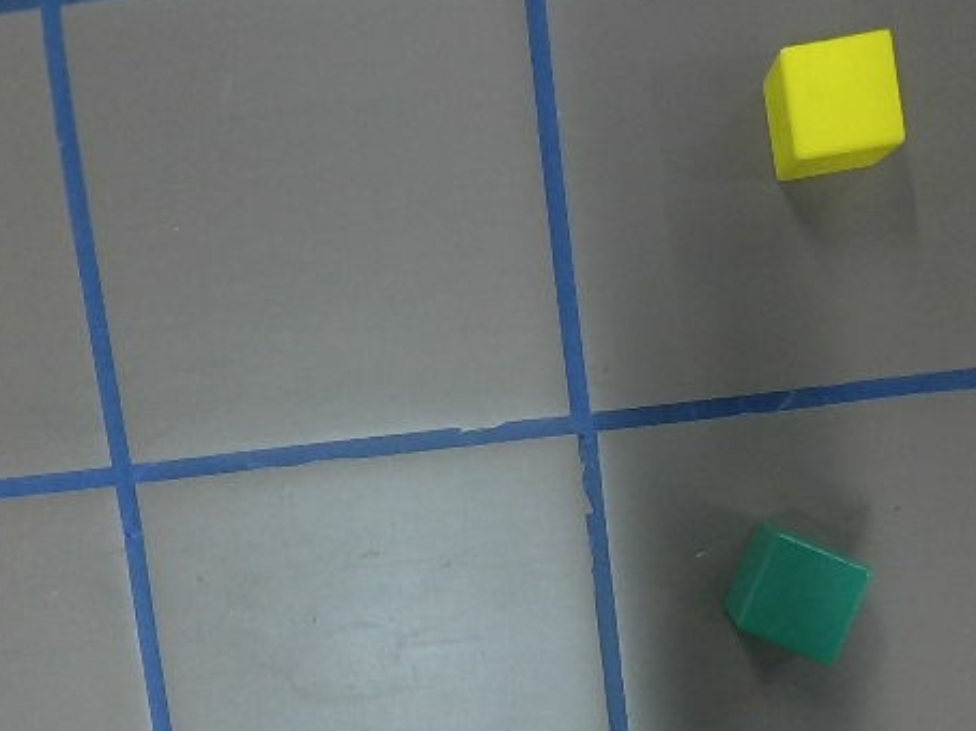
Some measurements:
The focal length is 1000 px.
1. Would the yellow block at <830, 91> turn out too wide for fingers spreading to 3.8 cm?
Yep.
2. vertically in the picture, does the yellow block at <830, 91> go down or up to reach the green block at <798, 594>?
Down.
